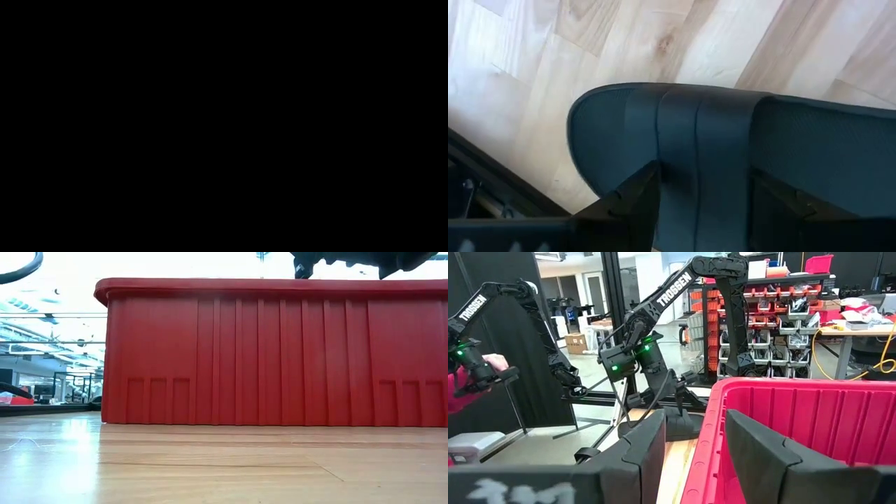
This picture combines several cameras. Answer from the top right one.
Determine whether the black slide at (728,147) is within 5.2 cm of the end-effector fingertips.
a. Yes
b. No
a
